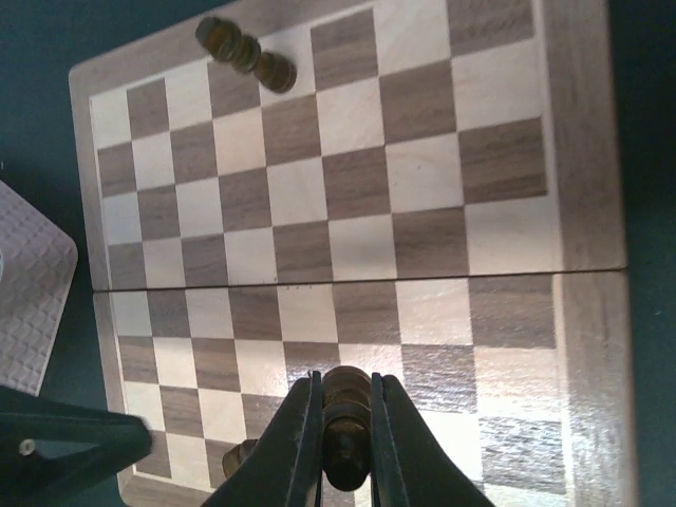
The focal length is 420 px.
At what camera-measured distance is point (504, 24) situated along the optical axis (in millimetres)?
156

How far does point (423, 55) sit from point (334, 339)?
131mm

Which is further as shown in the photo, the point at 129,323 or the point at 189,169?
the point at 129,323

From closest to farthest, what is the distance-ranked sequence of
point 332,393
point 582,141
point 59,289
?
point 332,393 < point 582,141 < point 59,289

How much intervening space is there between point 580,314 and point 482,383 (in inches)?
1.85

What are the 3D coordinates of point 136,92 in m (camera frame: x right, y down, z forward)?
(-0.114, -0.094, 0.237)

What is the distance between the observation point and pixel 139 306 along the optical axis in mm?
249

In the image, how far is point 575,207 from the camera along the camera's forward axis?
151 millimetres

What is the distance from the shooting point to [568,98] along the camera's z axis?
14.9 centimetres

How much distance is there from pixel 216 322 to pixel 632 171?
0.206m

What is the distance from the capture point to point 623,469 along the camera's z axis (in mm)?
151

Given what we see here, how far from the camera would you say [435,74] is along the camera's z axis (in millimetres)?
168

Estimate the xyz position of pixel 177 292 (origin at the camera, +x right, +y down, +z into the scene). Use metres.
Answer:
(-0.089, 0.021, 0.235)

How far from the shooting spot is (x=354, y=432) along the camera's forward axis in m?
0.087

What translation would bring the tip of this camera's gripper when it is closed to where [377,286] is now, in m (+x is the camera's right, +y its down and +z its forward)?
(0.017, -0.019, 0.090)

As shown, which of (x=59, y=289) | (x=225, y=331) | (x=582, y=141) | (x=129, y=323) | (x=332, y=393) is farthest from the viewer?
(x=59, y=289)

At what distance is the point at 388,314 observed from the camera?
0.605ft

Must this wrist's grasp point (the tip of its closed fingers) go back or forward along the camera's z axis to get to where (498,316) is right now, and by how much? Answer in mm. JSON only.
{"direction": "forward", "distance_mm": 69}

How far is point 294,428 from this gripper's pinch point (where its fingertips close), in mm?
30

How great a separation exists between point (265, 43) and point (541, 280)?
0.164m

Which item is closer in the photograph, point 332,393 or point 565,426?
point 332,393

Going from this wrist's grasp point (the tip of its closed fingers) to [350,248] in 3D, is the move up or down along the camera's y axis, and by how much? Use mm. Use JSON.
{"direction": "up", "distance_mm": 36}

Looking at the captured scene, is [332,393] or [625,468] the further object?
[625,468]

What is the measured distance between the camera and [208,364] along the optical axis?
0.231 m

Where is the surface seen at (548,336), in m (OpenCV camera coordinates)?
(0.083, 0.031, 0.158)

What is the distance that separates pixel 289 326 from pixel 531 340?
10.9cm

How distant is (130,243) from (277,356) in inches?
4.60
